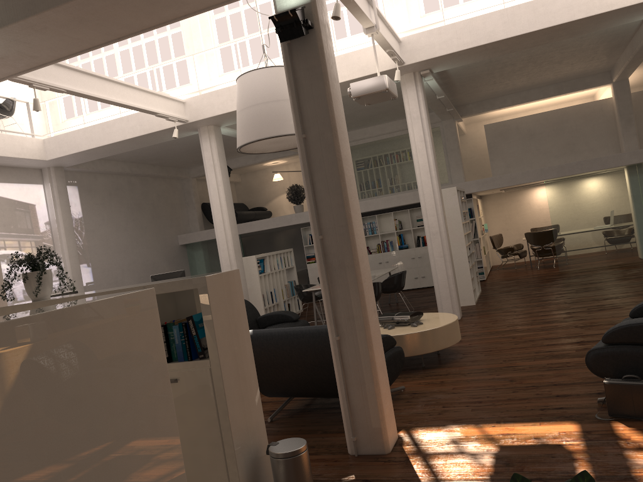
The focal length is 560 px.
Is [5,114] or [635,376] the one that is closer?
[635,376]

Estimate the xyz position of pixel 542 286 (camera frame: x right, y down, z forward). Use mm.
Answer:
(5402, 1114, 13629)

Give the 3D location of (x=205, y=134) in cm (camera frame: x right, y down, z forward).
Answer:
(-265, -242, 1267)

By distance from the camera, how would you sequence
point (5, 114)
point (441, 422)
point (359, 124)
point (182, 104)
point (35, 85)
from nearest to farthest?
point (441, 422) < point (35, 85) < point (182, 104) < point (5, 114) < point (359, 124)

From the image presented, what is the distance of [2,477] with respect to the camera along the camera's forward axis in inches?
97.1

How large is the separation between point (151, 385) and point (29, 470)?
951 mm

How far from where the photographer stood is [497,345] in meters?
8.48

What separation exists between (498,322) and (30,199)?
11441mm

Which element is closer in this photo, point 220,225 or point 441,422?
point 441,422

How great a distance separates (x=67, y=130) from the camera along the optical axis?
14493mm

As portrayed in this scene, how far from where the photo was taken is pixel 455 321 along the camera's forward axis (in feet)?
26.3

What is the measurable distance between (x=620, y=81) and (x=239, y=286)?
14.8 metres

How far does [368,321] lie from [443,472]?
55.0 inches

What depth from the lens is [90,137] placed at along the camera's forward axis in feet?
42.4

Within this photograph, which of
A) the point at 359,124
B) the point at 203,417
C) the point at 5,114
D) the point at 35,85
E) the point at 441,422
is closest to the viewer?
the point at 203,417

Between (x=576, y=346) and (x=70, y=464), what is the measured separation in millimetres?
6862

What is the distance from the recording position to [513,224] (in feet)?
66.8

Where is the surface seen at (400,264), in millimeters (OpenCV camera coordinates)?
(2478, 735, 17371)

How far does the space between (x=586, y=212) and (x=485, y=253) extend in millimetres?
3334

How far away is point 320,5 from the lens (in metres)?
5.22

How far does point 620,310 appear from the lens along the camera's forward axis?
9.46 meters

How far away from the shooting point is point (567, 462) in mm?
4373

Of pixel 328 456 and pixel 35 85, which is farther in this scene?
pixel 35 85
